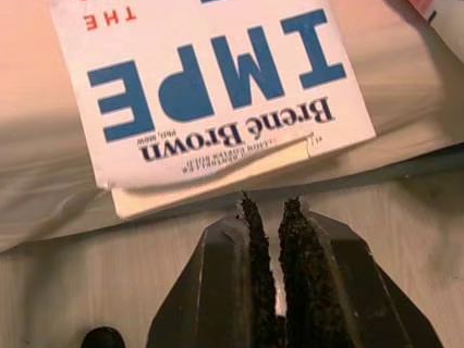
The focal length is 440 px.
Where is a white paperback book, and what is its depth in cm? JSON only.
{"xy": [209, 66], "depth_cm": 24.0}
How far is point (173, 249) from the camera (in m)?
0.66
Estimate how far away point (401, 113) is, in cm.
30.7
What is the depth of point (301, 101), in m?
0.25
